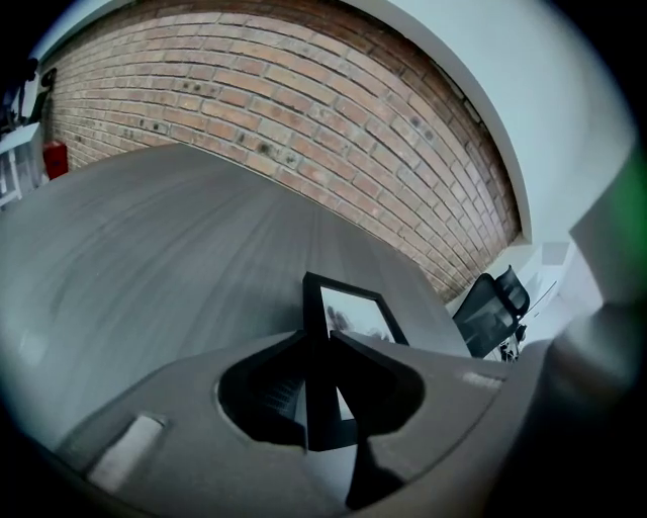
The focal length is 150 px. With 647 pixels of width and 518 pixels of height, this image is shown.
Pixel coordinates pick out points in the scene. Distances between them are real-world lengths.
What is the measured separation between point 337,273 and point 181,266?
0.809ft

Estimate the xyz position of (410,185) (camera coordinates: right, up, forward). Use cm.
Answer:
(34.5, 27.9, 51.0)

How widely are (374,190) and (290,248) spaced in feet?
1.40

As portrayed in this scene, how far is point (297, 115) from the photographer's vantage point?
375 mm

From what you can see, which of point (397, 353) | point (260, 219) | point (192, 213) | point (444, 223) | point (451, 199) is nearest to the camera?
point (397, 353)

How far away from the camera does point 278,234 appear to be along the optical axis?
0.948 feet

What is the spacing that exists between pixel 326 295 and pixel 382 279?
27.9cm

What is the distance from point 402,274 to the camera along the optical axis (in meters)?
0.49

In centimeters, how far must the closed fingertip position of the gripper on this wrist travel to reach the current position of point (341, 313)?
3.3

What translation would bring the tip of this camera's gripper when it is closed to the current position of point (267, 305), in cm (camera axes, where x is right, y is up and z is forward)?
(-7.3, -0.4, 6.3)

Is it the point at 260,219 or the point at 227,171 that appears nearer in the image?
the point at 260,219

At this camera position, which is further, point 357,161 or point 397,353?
point 357,161

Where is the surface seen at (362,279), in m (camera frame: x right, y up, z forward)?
(0.089, -0.049, 0.326)

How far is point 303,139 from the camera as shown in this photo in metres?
0.42

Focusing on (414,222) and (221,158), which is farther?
(414,222)

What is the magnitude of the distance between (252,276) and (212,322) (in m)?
0.08

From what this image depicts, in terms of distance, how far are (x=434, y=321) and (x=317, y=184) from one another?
0.58 meters

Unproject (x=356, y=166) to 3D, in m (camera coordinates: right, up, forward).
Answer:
(0.120, 0.317, 0.477)

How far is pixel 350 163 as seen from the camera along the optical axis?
1.544ft

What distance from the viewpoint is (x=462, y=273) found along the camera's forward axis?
0.81m

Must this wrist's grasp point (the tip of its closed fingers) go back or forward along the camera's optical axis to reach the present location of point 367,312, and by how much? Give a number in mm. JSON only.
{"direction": "forward", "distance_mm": 45}

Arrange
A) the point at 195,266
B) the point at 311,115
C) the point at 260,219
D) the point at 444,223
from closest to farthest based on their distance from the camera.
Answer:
the point at 195,266 → the point at 260,219 → the point at 311,115 → the point at 444,223

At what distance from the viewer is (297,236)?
0.32 meters

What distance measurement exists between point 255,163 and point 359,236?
44.8 centimetres

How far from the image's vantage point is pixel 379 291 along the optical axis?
1.072ft

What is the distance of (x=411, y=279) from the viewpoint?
1.666ft

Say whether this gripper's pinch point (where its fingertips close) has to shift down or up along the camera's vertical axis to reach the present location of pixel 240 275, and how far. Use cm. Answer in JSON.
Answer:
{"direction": "up", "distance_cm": 3.0}
